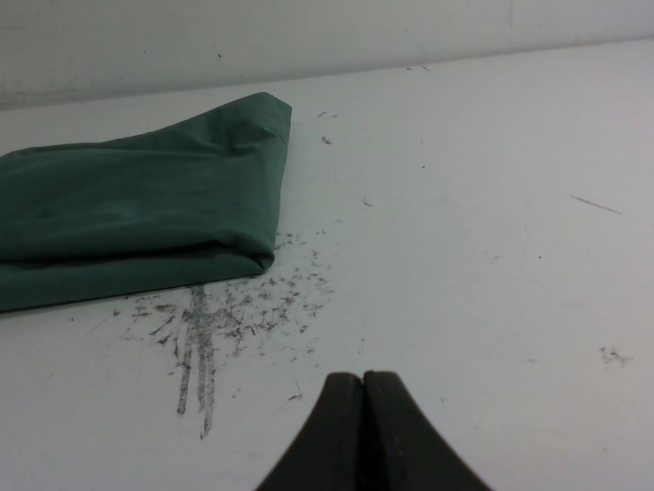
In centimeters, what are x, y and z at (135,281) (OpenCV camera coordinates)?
(-12.1, 2.3, 39.5)

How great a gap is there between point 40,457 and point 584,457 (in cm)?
24.6

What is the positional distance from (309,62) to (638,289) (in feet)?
1.666

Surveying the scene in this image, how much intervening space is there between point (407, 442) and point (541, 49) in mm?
726

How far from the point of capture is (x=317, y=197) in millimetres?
478

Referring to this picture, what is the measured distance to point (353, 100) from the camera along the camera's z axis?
2.120 feet

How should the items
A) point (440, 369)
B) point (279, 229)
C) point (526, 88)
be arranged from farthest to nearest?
point (526, 88) > point (279, 229) > point (440, 369)

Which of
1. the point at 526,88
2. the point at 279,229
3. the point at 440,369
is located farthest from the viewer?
the point at 526,88

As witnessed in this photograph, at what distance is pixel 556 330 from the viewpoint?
0.324 meters

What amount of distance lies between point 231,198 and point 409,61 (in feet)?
1.292

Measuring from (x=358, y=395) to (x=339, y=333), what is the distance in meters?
0.241

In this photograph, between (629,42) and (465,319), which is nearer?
(465,319)

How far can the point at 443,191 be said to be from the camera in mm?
460

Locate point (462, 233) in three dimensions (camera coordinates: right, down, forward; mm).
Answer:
(90, -8, 410)

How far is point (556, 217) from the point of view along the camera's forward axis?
412 mm

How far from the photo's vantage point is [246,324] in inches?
13.97

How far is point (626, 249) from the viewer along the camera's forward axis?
1.227 ft

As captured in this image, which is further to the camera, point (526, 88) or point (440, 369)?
point (526, 88)

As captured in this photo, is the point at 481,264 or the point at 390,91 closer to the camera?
the point at 481,264

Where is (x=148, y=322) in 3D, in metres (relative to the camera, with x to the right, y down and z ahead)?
(-0.104, 0.045, 0.365)

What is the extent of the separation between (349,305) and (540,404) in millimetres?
121

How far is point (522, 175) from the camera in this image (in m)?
0.465

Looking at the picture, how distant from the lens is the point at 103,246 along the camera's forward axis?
1.322ft
